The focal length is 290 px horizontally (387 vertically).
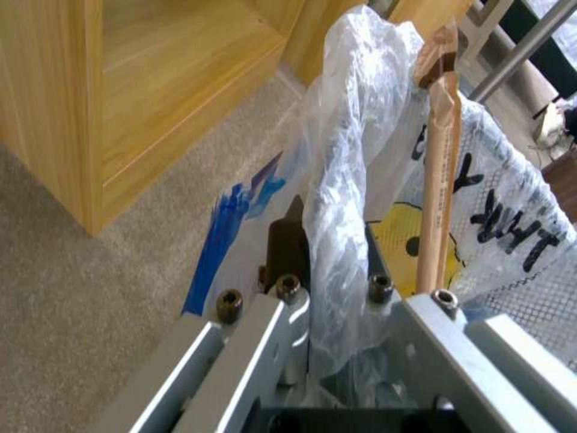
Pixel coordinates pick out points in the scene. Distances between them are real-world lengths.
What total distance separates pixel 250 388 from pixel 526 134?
2.682m

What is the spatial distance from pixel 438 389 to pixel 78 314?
1.522ft

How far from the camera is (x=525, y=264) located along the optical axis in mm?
199

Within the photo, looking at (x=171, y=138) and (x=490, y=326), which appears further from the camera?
(x=171, y=138)

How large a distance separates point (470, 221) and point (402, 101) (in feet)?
0.319

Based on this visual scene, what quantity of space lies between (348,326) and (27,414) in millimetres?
428

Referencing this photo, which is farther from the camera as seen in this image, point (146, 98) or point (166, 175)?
point (166, 175)

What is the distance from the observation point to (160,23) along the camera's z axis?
1.817 feet

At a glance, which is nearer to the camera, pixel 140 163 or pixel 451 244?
pixel 451 244

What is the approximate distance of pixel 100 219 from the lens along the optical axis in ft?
1.431

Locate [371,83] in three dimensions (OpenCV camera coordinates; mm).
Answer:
(39, -47, 136)

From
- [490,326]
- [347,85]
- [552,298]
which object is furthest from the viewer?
[552,298]

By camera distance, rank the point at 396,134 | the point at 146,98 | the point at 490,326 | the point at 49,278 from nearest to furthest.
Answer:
the point at 490,326, the point at 396,134, the point at 49,278, the point at 146,98

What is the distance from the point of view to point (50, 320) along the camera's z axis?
1.251 ft

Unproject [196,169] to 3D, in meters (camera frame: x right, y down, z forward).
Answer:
(-0.180, -0.073, 0.584)

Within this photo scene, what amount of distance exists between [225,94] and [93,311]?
0.382 m

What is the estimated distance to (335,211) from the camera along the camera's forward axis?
106mm

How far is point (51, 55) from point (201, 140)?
316mm

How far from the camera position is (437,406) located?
74mm

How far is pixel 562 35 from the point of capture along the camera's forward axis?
2.051 m

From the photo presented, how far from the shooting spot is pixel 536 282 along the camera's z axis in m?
0.198

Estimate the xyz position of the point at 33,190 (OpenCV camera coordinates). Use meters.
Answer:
(-0.378, -0.031, 0.434)

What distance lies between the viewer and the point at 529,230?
190 millimetres
